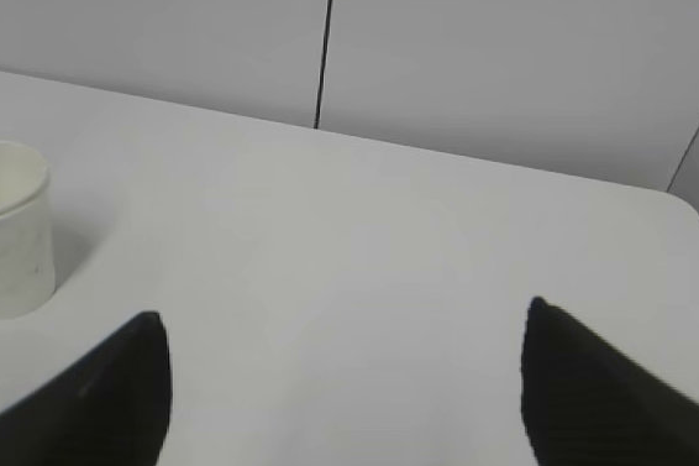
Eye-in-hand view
Input: Left or right: where is the cup relative to the jaws?
Output: Left
Input: Forward gap along the approach axis between gripper tips and the cup?
Output: 0.208 m
